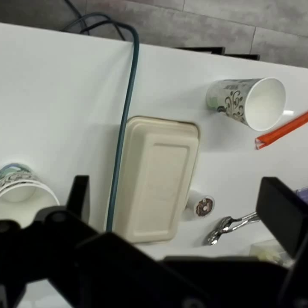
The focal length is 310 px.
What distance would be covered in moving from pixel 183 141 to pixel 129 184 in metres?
0.111

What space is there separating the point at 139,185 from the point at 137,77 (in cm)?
17.9

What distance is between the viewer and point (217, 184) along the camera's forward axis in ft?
2.242

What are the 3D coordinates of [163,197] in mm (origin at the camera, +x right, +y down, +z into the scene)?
(15, 72, 527)

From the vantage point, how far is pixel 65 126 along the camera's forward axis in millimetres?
481

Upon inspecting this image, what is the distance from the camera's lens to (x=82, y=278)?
0.094m

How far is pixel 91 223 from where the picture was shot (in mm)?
559

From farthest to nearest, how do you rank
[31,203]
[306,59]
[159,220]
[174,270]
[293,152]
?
1. [306,59]
2. [293,152]
3. [159,220]
4. [31,203]
5. [174,270]

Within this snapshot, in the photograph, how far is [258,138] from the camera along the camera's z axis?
0.699 m

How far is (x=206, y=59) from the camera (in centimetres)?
57.8

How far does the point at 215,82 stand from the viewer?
0.601 metres

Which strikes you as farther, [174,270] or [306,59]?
[306,59]

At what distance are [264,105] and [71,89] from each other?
31.5 cm

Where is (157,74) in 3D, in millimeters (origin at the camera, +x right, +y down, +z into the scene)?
(5, -136, 539)

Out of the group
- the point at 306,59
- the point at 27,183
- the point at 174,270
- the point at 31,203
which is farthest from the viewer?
the point at 306,59

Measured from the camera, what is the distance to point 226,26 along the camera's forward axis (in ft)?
5.268

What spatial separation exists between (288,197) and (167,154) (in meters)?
0.365

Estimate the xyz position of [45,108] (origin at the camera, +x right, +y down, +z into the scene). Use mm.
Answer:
(-164, -68, 458)

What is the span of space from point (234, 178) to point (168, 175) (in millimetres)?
239

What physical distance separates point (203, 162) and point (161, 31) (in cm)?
98.2

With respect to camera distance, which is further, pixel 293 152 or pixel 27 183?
pixel 293 152

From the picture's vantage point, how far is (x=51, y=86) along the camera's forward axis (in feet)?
1.491

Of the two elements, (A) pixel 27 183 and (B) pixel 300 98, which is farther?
(B) pixel 300 98
